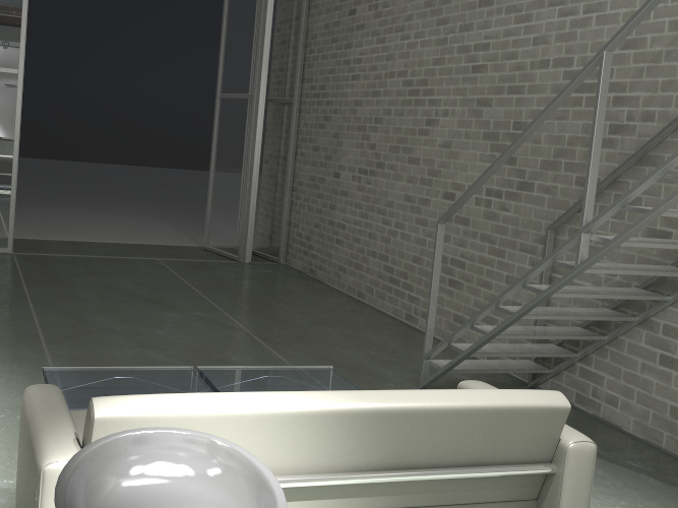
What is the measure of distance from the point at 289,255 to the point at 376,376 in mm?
4965

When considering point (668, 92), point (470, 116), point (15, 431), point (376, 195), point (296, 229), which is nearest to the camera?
point (15, 431)

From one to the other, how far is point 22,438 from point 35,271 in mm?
5963

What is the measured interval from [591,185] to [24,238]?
8.40 metres

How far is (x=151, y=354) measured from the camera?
6215 millimetres

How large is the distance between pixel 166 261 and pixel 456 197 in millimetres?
4207

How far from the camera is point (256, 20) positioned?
34.9 ft

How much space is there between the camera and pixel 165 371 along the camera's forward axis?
4.87 meters

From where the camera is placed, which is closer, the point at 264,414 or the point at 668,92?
the point at 264,414

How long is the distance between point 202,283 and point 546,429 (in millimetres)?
6085

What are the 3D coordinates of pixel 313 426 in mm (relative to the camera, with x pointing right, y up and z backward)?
(-88, -588, -3102)

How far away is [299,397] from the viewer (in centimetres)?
309

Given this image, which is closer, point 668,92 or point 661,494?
point 661,494

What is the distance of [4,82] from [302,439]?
7749 mm

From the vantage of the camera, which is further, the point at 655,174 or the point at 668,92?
the point at 668,92

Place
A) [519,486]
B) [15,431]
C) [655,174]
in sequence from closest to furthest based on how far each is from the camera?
[519,486] < [655,174] < [15,431]

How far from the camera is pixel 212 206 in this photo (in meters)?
11.6

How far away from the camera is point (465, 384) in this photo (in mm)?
4223

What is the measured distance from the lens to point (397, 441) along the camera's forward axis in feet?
10.7

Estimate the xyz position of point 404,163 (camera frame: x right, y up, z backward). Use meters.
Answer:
(0.60, 0.84, -8.37)

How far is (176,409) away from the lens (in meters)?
2.89

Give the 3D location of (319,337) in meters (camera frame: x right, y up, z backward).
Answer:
(-0.16, -0.67, -7.26)

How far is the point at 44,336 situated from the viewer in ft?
20.9
